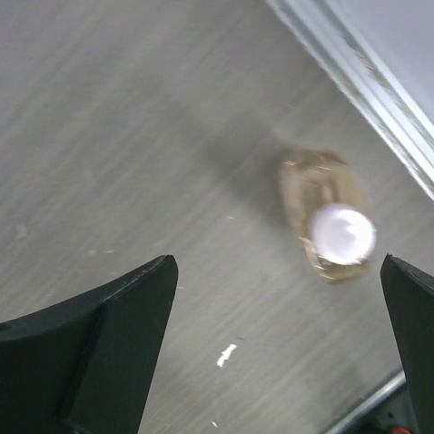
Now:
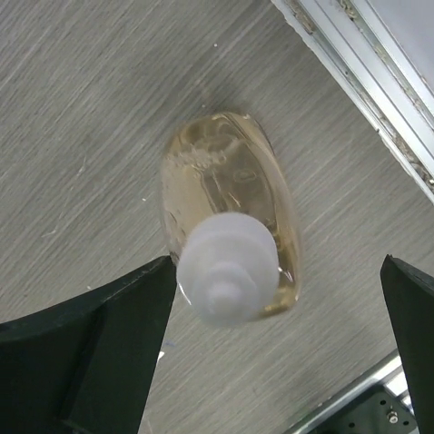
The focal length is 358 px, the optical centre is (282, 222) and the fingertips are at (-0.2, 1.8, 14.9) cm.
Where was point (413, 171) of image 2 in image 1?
out of view
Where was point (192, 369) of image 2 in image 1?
[257, 360]
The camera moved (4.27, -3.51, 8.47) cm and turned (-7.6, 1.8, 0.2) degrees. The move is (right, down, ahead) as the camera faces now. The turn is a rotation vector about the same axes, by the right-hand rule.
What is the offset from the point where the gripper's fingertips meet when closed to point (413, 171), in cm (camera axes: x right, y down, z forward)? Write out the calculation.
In image 1: out of view, so can't triangulate
Depth ≈ 29.6 cm
Right of the camera = (x - centre x) · depth / focal length = (413 - 282) · 29.6 / 358 = 10.8 cm
Down from the camera = (y - centre y) · depth / focal length = (171 - 222) · 29.6 / 358 = -4.2 cm
Offset = (right, down, depth) - fingertips = (10.8, -4.2, 29.6) - (-0.2, 1.8, 14.9) = (11.0, -6.0, 14.7) cm
Between the fingers? no
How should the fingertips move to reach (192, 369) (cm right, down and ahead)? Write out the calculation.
In image 1: (257, 360)
Lens distortion: small
Without the rotation = (257, 360) rotated by (7.6, -1.8, -0.2) degrees = (247, 308)
Disparity in y = 308 - 369 = -61 px
Pixels from centre = 308 - 222 = 86 px
Depth = (focal length · move down - pixels from centre · move ahead) / disparity = (358 · (-3.51) - 86 · 8.47) / (-61) = (-1256.58 - 728.42) / (-61) = -1985 / (-61) = 32.5 cm
Right of the camera ≈ -8.3 cm
Down from the camera ≈ 13.5 cm
Offset = (right, down, depth) - fingertips = (-8.3, 13.5, 32.5) - (-0.2, 1.8, 14.9) = (-8.1, 11.7, 17.6) cm
Between the fingers? no
